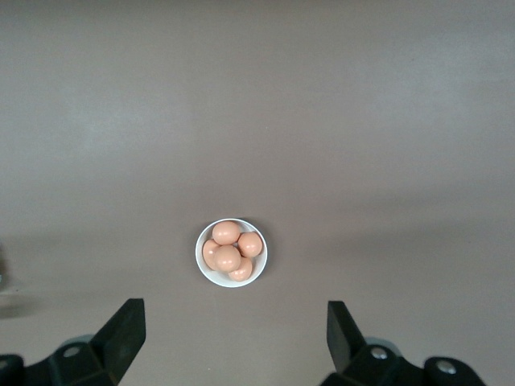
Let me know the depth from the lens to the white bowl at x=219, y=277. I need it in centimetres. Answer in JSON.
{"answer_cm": 52.9}

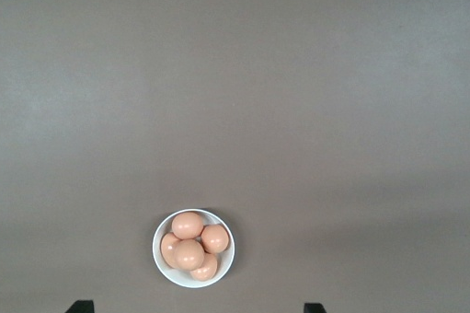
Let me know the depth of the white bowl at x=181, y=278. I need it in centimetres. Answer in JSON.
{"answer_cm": 52.8}

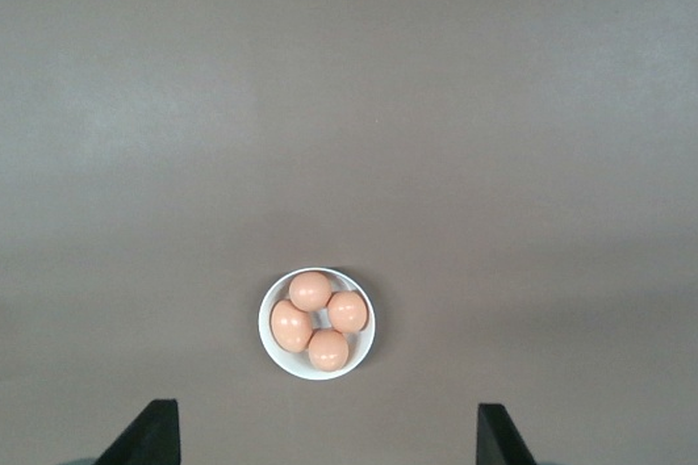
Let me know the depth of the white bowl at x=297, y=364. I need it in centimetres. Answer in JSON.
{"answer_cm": 53.3}

